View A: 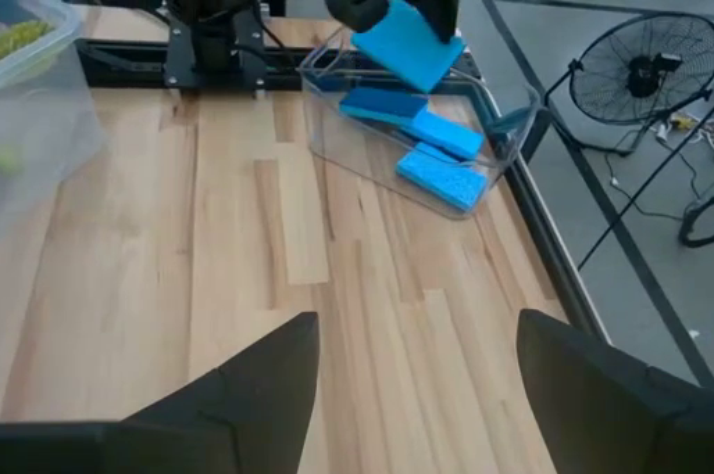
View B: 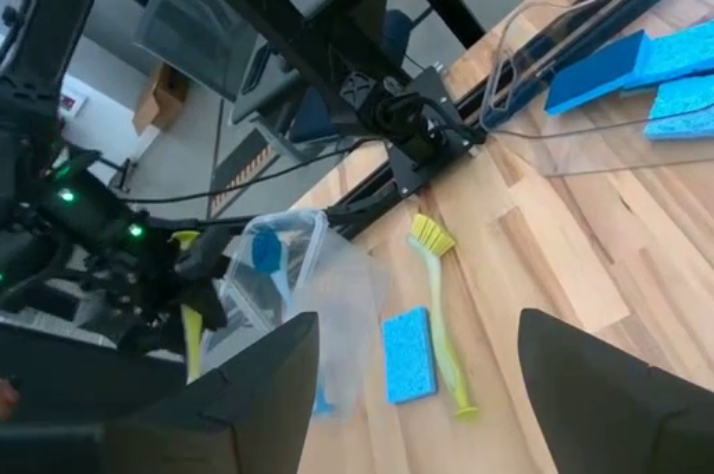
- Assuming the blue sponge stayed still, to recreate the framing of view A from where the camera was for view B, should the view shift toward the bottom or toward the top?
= toward the bottom
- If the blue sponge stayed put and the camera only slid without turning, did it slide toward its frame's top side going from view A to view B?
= yes
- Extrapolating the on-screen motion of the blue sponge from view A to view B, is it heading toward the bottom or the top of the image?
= the bottom
